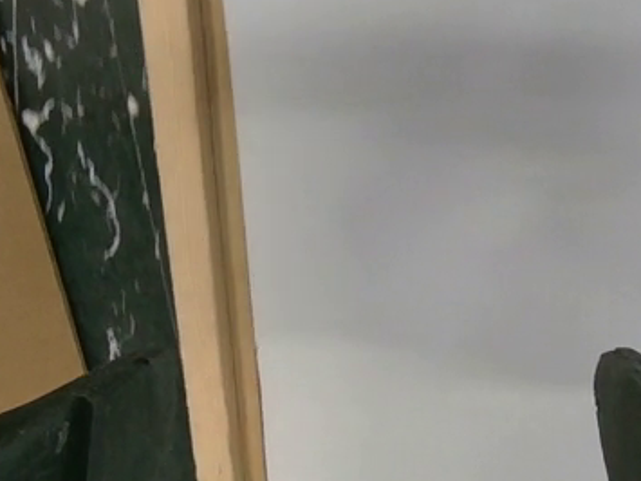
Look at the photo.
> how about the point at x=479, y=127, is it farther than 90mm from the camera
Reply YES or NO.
YES.
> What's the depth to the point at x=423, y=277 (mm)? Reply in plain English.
241mm, roughly.
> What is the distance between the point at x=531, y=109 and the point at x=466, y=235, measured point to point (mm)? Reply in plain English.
approx 43mm
